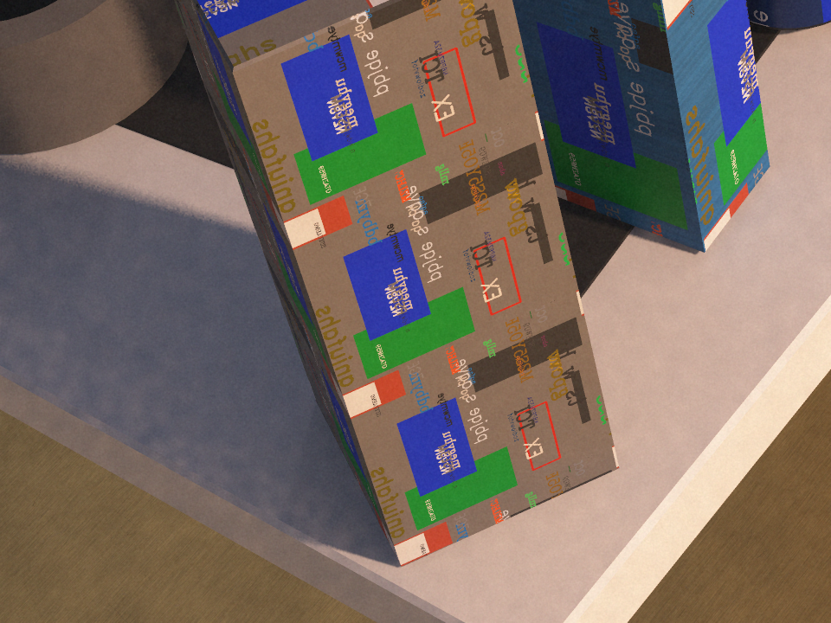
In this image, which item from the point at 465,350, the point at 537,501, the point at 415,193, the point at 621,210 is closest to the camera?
the point at 415,193

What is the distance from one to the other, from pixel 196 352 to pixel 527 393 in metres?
0.140

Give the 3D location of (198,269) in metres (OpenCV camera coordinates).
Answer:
(-0.069, -0.013, 0.887)

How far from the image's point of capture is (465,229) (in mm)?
711

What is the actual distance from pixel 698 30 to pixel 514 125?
0.120 meters

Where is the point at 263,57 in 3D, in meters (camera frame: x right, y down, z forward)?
(-0.035, -0.059, 0.646)

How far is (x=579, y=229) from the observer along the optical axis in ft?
2.836

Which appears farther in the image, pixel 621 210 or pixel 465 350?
pixel 621 210

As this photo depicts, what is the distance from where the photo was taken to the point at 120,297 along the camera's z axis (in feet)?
2.905

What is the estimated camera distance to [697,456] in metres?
0.801

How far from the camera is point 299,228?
0.688 meters

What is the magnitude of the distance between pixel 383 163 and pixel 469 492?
13.5 centimetres

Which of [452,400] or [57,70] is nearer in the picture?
[452,400]

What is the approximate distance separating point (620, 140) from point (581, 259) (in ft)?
0.147

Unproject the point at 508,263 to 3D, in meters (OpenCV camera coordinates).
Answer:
(0.024, -0.013, 0.726)

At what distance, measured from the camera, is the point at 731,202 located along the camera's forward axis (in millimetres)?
851

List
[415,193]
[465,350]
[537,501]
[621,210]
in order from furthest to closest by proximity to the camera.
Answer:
[621,210] → [537,501] → [465,350] → [415,193]

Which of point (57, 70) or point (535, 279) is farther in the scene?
point (57, 70)

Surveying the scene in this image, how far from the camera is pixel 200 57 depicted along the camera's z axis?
0.714 metres

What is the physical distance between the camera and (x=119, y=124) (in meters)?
0.935

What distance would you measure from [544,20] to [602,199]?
0.075 m

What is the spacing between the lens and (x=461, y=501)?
2.577ft

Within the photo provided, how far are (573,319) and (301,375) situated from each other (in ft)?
0.415
